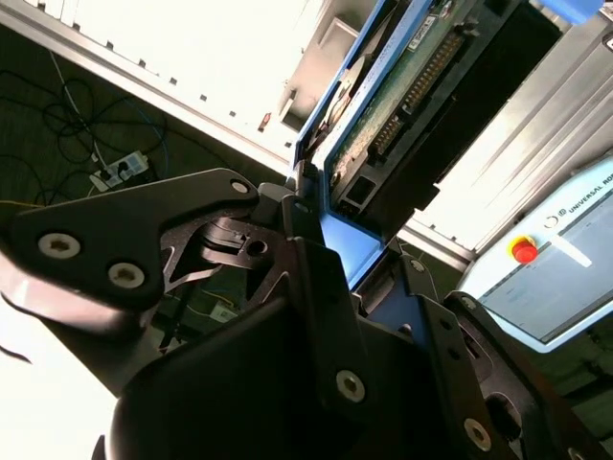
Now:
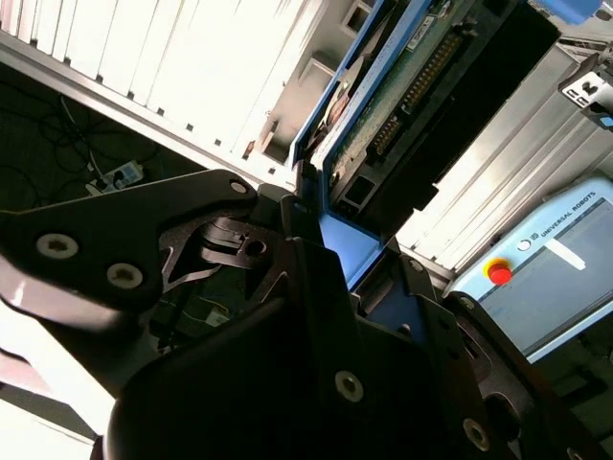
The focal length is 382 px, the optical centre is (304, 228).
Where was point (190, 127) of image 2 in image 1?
[203, 98]
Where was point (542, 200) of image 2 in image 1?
[571, 174]
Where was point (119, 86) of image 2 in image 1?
[130, 54]
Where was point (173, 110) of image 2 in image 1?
[186, 83]
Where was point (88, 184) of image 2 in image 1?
[92, 175]
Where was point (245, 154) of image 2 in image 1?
[261, 127]
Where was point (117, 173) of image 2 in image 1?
[121, 164]
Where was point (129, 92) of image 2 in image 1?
[141, 60]
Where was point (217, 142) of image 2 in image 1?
[232, 113]
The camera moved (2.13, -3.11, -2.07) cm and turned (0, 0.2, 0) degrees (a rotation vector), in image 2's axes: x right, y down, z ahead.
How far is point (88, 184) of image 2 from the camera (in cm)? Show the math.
In image 1: (92, 175)
Lens distortion: small
Without the rotation = (92, 175) rotated by (0, -0.2, 0) degrees = (90, 175)
Disparity in y = 175 − 184 = -9 px, too small to triangulate
Estimated depth ≈ 144.1 cm
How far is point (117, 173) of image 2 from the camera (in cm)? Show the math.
In image 1: (121, 164)
Lens distortion: small
Without the rotation = (121, 164) rotated by (0, -0.2, 0) degrees = (119, 164)
Disparity in y = 164 − 173 = -9 px, too small to triangulate
Estimated depth ≈ 140.8 cm
